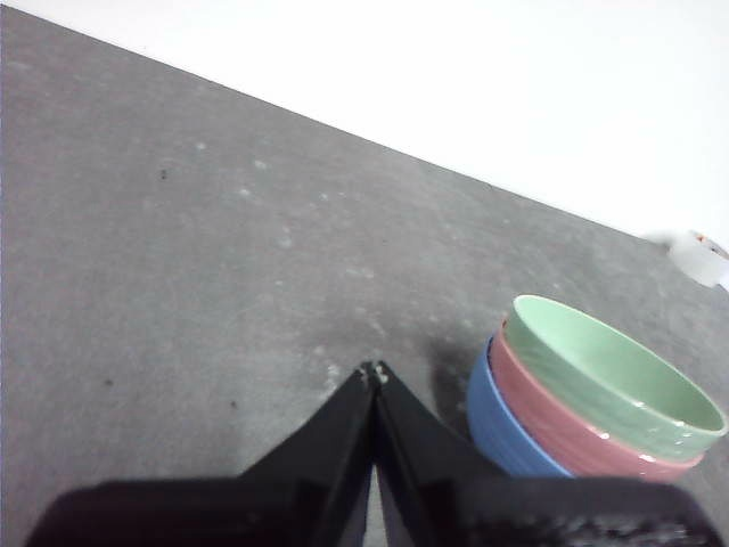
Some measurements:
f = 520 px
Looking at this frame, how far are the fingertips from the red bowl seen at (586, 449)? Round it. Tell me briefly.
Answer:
Distance is 21 cm.
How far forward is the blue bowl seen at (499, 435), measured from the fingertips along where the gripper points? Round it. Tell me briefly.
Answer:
Approx. 17 cm.
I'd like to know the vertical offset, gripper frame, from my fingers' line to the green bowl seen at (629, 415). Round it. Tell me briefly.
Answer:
A correction of 10 cm down.
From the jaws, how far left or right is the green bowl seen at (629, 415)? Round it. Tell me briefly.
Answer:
Around 14 cm right.
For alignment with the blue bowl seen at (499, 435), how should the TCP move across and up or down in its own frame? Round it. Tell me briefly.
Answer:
It's 8 cm right and 15 cm down.
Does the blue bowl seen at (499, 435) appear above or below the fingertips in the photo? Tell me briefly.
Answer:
The blue bowl seen at (499, 435) appears below the fingertips in the photo.
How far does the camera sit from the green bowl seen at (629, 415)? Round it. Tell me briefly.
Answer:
Around 28 cm.
